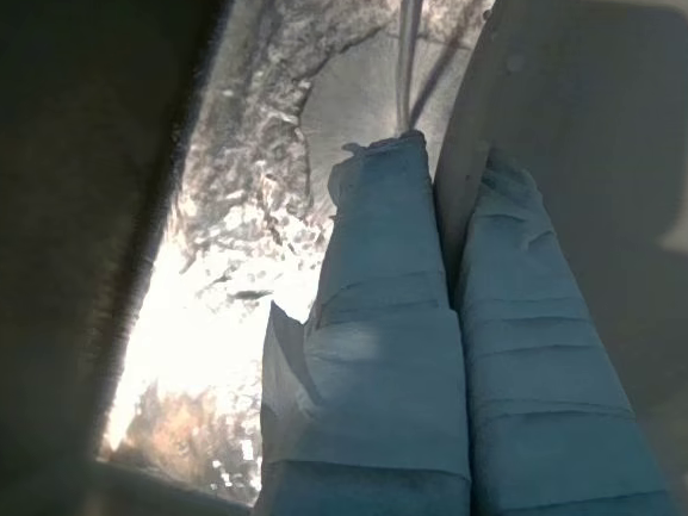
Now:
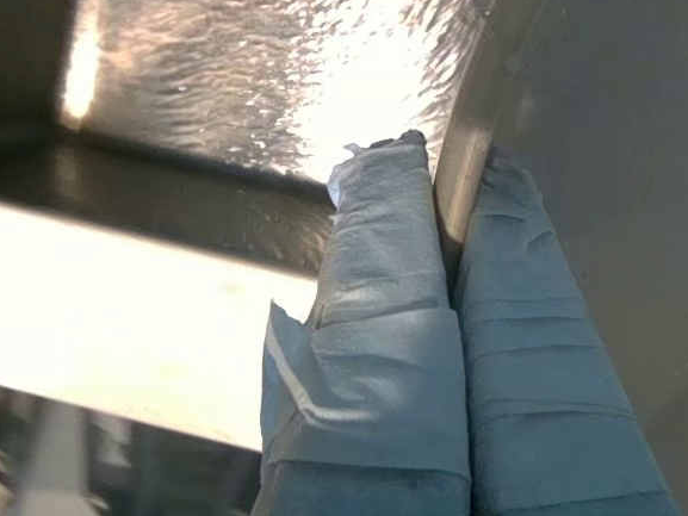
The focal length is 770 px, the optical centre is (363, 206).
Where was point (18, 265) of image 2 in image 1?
out of view
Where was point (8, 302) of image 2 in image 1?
out of view
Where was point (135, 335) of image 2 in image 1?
out of view
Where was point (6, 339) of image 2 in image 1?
out of view
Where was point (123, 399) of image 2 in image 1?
out of view
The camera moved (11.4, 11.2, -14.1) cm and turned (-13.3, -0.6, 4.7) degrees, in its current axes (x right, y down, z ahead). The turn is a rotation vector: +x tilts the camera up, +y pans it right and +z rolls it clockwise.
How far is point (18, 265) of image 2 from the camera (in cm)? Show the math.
Match in image 1: out of view, so can't triangulate
Depth ≈ 40.4 cm
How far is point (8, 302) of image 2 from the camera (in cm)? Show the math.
Match in image 1: out of view, so can't triangulate
Depth ≈ 40.6 cm
